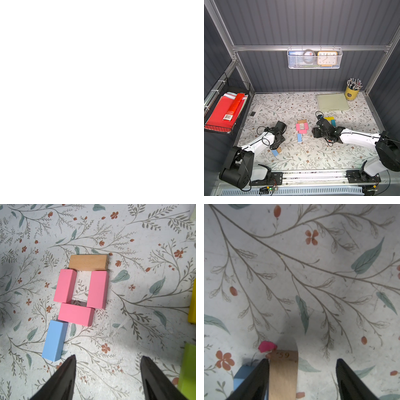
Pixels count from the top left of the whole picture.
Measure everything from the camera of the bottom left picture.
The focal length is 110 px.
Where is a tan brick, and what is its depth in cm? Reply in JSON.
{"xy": [88, 262], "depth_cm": 20.1}
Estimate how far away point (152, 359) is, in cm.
15.6
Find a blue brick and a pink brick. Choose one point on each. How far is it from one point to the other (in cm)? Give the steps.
Blue brick: pixel (55, 340), depth ≈ 18.8 cm
Pink brick: pixel (65, 285), depth ≈ 20.5 cm
Offset in the image plane ≈ 9.1 cm
Depth offset = 20.5 − 18.8 = 1.7 cm
Distance = √(offset in the image plane² + depth offset²) = √(9.1² + 1.7²) = 9.3 cm
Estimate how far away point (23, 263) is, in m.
0.268
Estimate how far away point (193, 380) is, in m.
0.127
